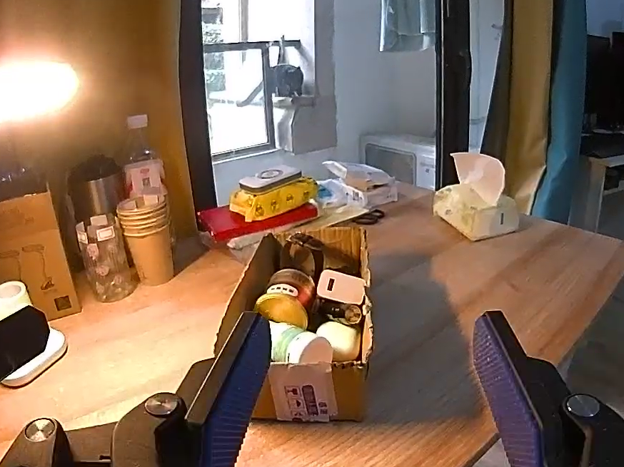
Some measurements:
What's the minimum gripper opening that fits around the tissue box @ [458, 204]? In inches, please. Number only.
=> 2.7
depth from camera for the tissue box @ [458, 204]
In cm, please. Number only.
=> 67.9
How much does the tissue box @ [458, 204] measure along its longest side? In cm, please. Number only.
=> 14.6
